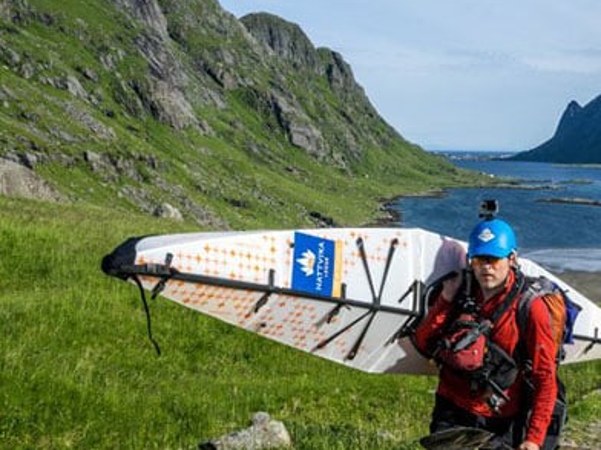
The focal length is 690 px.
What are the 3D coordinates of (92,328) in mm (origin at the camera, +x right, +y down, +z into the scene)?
(-4733, 2442, 17409)

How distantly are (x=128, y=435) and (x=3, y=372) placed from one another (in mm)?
2722

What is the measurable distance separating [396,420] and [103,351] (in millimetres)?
6879

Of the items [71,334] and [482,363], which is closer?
[482,363]

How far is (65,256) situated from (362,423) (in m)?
11.9

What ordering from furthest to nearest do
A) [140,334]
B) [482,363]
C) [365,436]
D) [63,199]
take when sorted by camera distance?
[63,199] → [140,334] → [365,436] → [482,363]

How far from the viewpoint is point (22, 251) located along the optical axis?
71.6 feet

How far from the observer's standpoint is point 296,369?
17.5 meters

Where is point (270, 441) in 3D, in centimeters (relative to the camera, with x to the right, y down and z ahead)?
(-41, 346, 1129)

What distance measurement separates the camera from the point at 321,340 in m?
10.6

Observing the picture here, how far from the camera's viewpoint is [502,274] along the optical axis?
6909 millimetres

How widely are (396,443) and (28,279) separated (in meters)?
13.0

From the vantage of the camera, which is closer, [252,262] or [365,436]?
[252,262]

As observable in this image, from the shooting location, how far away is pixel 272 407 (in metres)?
14.5

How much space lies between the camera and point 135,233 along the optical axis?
28674mm

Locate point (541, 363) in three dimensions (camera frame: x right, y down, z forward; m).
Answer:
(2.44, 1.41, 6.69)

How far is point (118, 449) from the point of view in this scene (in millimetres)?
12293

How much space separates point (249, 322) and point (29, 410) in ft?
17.1

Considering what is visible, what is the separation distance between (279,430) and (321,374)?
18.8ft

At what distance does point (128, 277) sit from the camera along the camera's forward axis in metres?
9.12

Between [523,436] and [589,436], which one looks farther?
[589,436]

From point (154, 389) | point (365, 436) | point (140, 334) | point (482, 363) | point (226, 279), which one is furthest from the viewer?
point (140, 334)

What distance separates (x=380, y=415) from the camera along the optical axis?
14538mm
